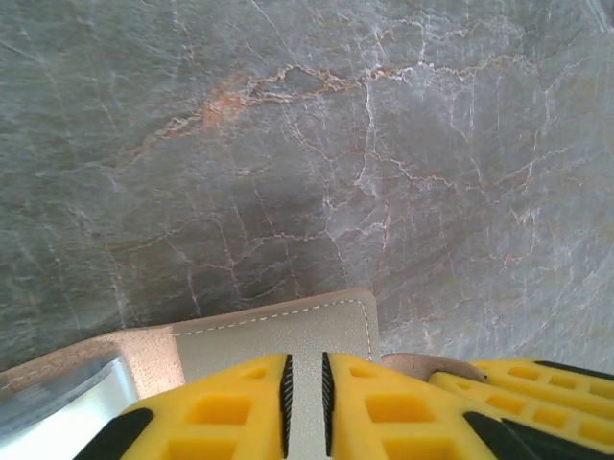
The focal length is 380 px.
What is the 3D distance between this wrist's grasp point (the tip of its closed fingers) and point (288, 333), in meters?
0.04

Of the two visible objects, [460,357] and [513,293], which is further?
[513,293]

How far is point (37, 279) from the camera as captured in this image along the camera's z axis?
0.317 feet

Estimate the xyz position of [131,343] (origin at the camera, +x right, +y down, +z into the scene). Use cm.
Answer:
(-5.0, 3.3, 10.9)

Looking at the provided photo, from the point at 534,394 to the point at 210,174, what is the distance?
0.428 feet

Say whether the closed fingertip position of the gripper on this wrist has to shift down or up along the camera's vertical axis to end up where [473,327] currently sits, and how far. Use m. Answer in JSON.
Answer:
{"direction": "down", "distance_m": 0.021}

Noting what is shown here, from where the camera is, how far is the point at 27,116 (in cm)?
9.0

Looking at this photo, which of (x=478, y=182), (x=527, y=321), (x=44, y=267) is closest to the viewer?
(x=44, y=267)

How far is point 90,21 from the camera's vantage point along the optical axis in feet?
0.31

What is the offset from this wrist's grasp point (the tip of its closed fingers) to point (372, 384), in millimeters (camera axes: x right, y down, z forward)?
(12, -5, -21)

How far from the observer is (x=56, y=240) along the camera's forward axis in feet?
0.32

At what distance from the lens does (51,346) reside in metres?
0.10

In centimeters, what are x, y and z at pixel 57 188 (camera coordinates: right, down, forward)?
(-6.3, -1.1, 9.6)

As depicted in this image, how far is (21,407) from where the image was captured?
95 mm

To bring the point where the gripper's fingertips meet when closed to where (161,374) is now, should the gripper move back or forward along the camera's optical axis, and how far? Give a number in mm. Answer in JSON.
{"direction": "forward", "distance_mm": 19}

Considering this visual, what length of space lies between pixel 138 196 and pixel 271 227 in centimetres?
4.5

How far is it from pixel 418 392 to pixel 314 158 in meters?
0.09

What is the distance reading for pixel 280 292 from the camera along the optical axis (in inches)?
5.48

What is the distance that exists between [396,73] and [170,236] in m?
0.11

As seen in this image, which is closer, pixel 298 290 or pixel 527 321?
pixel 298 290

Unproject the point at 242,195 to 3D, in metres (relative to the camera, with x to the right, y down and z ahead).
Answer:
(-0.020, -0.012, 0.125)

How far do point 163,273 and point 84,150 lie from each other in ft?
0.13

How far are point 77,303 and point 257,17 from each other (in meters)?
0.10

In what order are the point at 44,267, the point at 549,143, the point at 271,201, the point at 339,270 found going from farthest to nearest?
the point at 549,143, the point at 339,270, the point at 271,201, the point at 44,267

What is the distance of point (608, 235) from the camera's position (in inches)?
12.51

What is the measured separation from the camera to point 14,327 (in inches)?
3.75

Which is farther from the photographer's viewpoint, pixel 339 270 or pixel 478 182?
pixel 478 182
